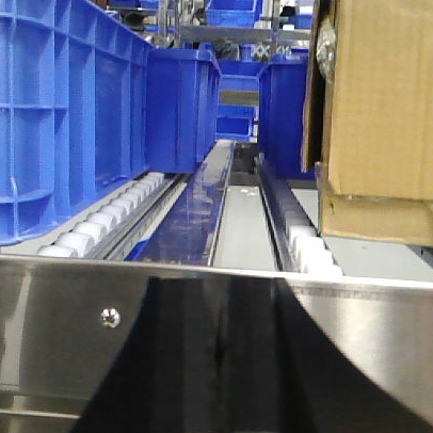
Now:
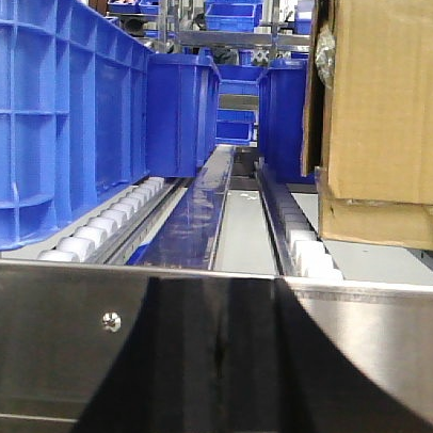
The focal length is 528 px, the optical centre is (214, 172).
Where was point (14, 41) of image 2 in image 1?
[13, 34]
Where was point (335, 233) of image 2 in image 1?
[335, 229]
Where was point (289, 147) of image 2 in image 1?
[289, 142]
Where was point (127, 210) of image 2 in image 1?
[126, 205]
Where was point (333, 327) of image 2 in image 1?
[332, 325]
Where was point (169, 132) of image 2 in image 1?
[168, 127]
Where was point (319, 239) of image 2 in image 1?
[319, 235]
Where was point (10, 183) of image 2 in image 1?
[9, 178]
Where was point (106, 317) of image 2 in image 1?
[104, 313]
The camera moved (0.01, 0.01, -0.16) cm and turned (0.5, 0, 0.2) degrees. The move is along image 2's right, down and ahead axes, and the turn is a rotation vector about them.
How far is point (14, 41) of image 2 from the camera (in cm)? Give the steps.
Match in image 1: (13, 34)
Lens distortion: small
Without the rotation = (13, 34) rotated by (-0.5, 0, -0.2) degrees = (13, 40)
Shift in x = 13 - 14 = -1 px, too small to triangulate
Estimated depth ≈ 30.6 cm
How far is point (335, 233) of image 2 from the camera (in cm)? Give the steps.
Match in image 1: (335, 229)
Lens distortion: small
Without the rotation = (335, 229) rotated by (-0.5, 0, -0.2) degrees = (335, 233)
Shift in x = 335 - 335 = 0 px, too small to triangulate
Estimated depth ≈ 42.9 cm
